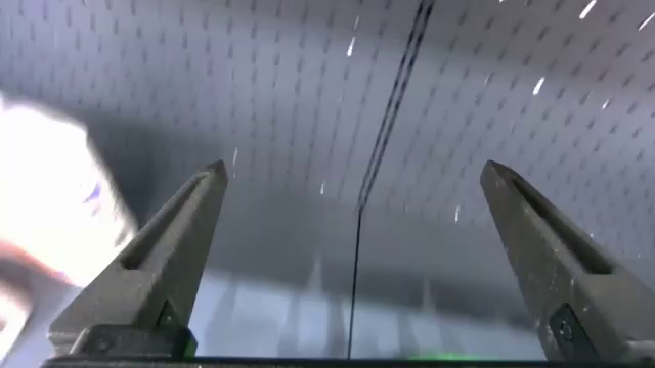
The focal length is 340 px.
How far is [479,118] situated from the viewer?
39.7 cm

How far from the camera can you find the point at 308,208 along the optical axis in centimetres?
46.7

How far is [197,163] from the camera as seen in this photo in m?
0.461

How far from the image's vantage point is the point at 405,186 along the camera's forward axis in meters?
0.470

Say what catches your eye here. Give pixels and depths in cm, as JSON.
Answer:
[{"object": "perforated back panel", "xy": [410, 92], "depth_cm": 38.0}, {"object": "blurred white pack", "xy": [42, 194], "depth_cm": 26.0}]

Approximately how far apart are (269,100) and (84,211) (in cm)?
21.6

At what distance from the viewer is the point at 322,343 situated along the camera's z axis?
340 millimetres

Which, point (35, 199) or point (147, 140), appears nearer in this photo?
point (35, 199)

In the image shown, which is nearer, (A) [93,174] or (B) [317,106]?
(A) [93,174]

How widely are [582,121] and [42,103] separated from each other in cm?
68.1

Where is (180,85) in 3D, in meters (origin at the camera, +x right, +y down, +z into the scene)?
(-0.169, -0.117, 0.388)

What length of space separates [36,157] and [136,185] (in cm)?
20.4

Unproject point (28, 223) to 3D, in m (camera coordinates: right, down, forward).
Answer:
(-0.241, 0.031, 0.269)

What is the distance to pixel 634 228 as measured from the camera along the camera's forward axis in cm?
49.7

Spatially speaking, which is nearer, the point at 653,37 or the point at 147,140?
the point at 653,37

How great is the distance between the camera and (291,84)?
0.375 m

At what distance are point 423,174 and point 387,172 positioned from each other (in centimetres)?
4.9

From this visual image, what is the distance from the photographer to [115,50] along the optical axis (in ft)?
1.225
